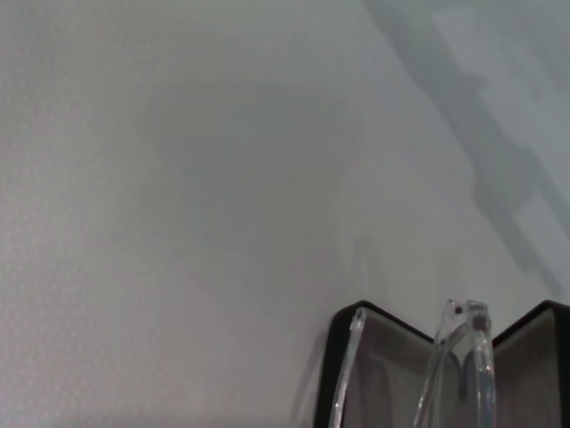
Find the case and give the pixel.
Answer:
(387,392)

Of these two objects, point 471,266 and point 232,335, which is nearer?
point 232,335

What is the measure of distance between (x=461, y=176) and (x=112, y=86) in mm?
210

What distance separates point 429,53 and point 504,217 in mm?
114

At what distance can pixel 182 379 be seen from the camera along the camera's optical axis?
0.185 meters

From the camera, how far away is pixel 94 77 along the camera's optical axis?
20.7 cm

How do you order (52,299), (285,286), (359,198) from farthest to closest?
1. (359,198)
2. (285,286)
3. (52,299)

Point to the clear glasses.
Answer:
[454, 366]

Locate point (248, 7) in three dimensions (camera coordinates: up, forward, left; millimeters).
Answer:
(98, 276, 17)

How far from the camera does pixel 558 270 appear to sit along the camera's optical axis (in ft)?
1.199

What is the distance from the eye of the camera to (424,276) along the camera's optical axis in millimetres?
280

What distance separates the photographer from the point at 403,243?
28.0 cm

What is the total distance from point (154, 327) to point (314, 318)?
6.8 cm

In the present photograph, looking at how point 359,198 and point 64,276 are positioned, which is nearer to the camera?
point 64,276

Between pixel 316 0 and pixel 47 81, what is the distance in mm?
168

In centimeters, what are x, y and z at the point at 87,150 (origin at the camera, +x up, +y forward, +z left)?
(2.1, 19.4, 6.6)

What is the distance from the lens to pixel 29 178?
0.178m

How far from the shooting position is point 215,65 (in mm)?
247

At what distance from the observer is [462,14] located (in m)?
0.423
